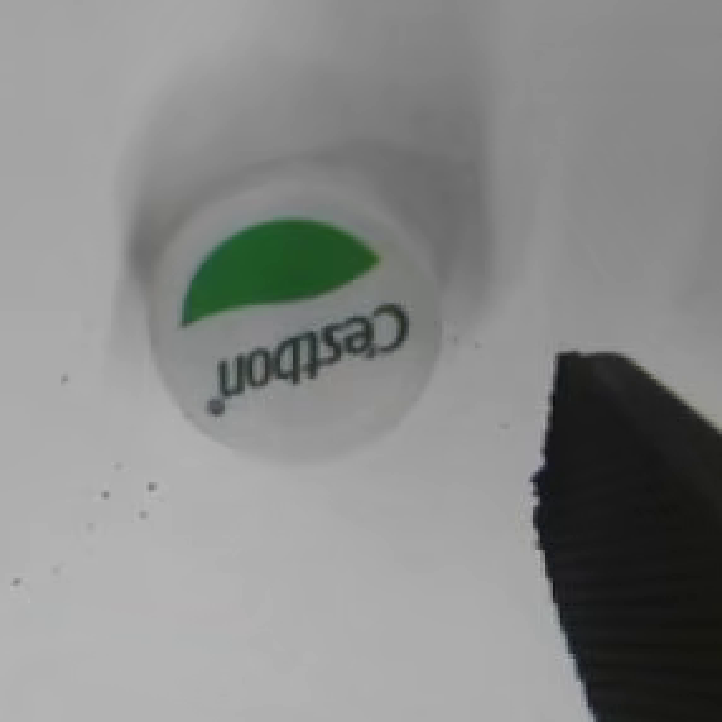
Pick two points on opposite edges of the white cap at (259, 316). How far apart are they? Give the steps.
Actual size ≈ 2.9 cm
Endpoints: (152, 328), (439, 298)
Size in the image = √((439 - 152)² + (328 - 298)²) = 289 px
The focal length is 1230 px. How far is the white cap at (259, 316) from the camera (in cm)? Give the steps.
Depth = focal length × actual size / size in the image = 1230 × 2.9 / 289 = 12.3 cm
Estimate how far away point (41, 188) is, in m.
0.138
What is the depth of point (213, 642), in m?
0.147
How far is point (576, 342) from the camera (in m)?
0.135
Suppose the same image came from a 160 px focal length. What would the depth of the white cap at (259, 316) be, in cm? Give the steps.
Depth = focal length × actual size / size in the image = 160 × 2.9 / 289 = 1.6 cm
